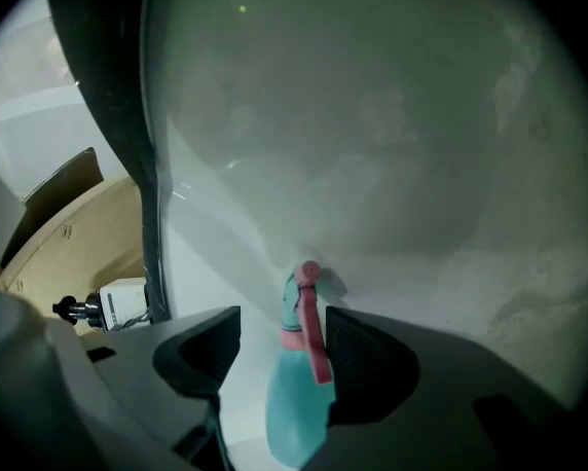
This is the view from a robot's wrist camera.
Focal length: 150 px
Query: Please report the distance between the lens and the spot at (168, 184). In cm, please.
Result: 12.3 centimetres
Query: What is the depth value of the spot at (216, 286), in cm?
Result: 14.1 centimetres
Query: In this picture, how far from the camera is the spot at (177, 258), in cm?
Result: 13.1 centimetres
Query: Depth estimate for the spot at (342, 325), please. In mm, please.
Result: 75 millimetres
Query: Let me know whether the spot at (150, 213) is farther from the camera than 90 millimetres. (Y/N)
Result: Y
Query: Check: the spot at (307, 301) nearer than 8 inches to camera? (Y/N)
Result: Y
